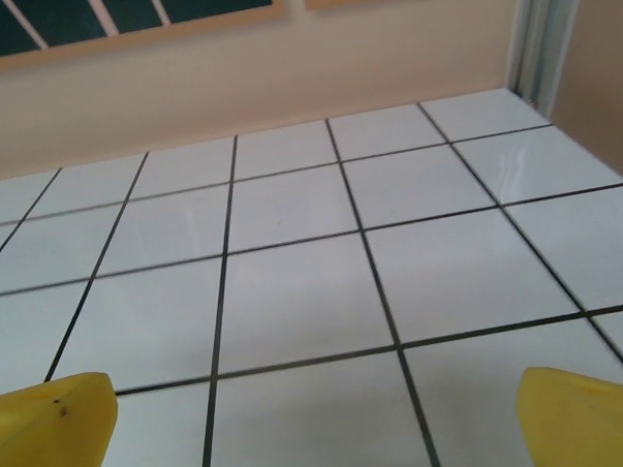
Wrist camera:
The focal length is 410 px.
For this image, is the camera closer to the spot at (117, 320) or not, when compared with the spot at (519, 343)?
Answer: No
Compute the depth of the spot at (257, 304) in camera coordinates. Report lengths in inches.
Answer: 10 inches
What distance is the spot at (8, 359) from the camera at? Report lengths in inches.
Answer: 10 inches
When you look at this picture and think about how far things are from the camera, which would you say is nearer, the spot at (219, 391) or the spot at (465, 459)?
Answer: The spot at (465, 459)
Tell me the distance between the camera and the spot at (366, 252). Report lengths in inches.
Answer: 11 inches
If you measured straight from the spot at (465, 459) to the spot at (117, 320) with a ruler, what would you get? Report lengths in inches.
Answer: 8 inches
